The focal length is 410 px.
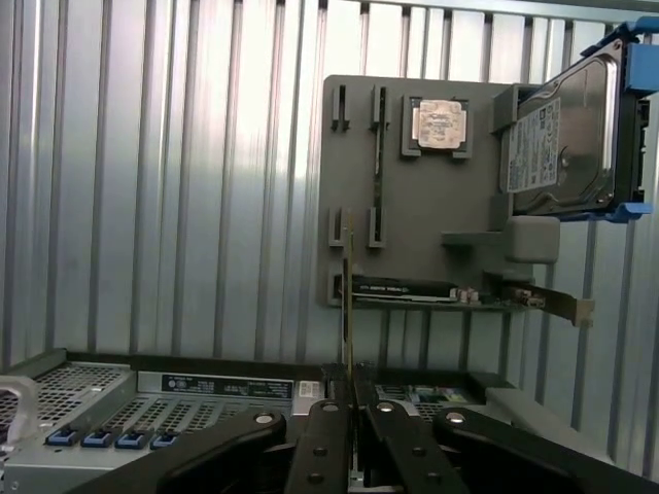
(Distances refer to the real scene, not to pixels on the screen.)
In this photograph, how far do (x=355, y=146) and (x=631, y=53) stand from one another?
0.682ft

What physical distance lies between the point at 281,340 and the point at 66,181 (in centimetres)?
24.9

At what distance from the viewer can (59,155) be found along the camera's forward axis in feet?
1.225

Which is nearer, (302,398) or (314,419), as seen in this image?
(314,419)

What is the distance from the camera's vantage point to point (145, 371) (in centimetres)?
36.4

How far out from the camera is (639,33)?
233mm

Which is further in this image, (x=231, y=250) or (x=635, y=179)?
(x=231, y=250)

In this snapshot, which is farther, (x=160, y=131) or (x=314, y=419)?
(x=160, y=131)

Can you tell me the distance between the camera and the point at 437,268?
38.0cm

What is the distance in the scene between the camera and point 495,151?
0.381 metres

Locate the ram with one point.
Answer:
(348,308)

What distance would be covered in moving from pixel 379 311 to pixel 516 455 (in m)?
0.304

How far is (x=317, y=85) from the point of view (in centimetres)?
38.2

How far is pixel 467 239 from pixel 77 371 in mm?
354

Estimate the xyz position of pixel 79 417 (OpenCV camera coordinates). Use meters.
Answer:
(-0.168, 0.112, 0.271)

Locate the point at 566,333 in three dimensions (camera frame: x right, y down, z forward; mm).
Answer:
(238, 82, 401)

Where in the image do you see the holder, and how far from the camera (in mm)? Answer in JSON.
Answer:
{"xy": [412, 206], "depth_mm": 377}

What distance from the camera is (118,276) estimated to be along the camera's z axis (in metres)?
0.378

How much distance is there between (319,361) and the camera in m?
0.384
